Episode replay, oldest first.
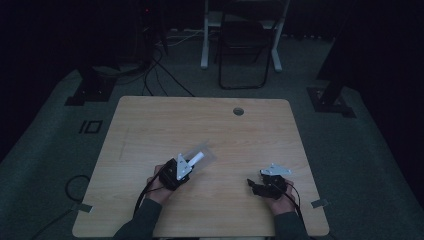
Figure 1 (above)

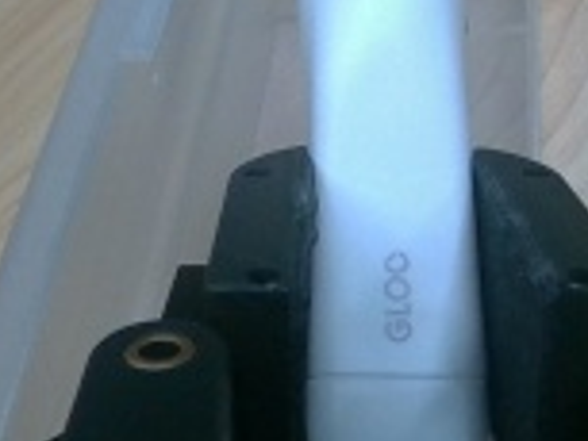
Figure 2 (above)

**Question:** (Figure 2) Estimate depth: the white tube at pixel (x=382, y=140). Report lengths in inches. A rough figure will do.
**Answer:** 4 in

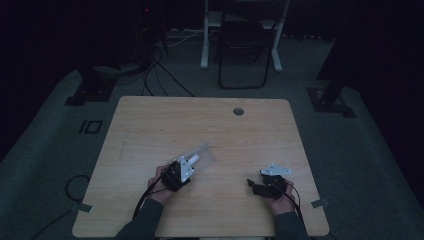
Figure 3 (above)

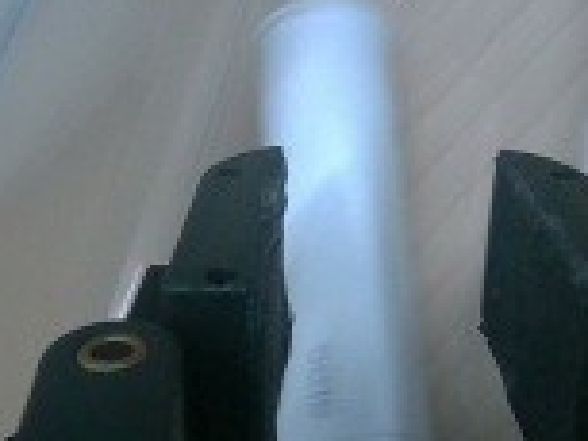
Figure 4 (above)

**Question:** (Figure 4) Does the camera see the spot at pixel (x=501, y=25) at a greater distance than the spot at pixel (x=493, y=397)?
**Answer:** yes

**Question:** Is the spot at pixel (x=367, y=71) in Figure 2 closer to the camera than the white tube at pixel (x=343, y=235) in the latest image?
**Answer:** yes

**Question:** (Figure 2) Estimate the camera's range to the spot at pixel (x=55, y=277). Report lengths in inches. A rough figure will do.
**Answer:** 4 in

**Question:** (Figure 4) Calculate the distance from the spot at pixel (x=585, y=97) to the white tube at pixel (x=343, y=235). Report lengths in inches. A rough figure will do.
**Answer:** 2 in

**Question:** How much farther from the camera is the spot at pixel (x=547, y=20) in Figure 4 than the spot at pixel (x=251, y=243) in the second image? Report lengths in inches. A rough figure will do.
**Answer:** 3 in

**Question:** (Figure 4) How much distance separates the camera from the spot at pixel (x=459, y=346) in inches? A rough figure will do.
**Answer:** 5 in

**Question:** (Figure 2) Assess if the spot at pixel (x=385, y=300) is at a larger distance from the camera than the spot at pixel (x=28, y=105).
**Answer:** no

